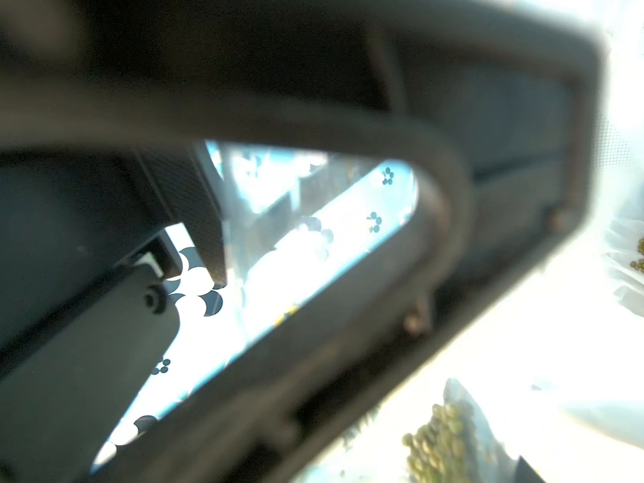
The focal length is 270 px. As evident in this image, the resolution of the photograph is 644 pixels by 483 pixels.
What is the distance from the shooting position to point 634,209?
0.232 metres

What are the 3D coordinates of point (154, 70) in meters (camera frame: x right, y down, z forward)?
(-0.012, -0.012, 0.022)

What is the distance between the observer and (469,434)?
0.067 meters

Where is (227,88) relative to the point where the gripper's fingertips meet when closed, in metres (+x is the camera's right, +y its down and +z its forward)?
(-0.023, -0.061, -0.071)

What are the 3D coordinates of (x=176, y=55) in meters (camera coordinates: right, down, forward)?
(-0.011, -0.013, 0.022)

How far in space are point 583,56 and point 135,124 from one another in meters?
0.050

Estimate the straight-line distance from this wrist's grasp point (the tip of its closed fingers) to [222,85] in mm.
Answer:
96

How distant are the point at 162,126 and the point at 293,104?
1.1 centimetres

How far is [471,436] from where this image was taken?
66 mm

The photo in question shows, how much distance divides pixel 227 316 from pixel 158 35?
0.541 metres

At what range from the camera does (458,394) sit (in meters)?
0.086

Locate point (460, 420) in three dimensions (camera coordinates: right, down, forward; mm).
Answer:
(40, 48, 73)

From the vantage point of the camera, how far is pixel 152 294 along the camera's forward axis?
0.261 feet

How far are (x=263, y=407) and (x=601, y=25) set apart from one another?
25.3cm

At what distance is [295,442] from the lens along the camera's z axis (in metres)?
0.036

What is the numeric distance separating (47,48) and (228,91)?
11 mm

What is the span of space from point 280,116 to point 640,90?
28.6 centimetres

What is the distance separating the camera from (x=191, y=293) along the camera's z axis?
505 millimetres

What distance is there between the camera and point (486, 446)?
2.61 inches

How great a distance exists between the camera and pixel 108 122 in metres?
0.024
